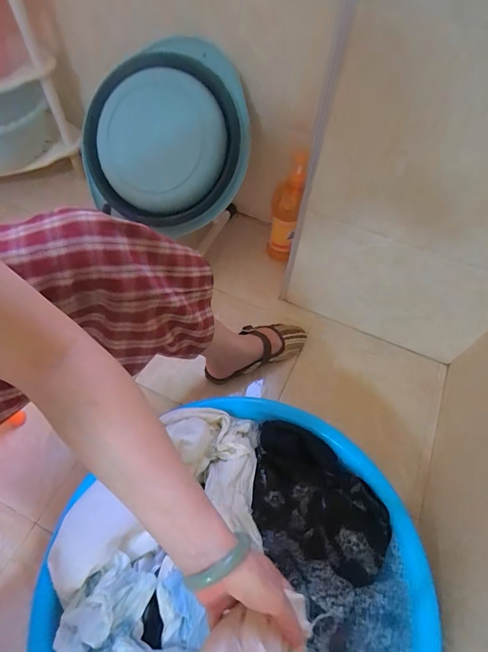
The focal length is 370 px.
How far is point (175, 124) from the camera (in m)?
0.738
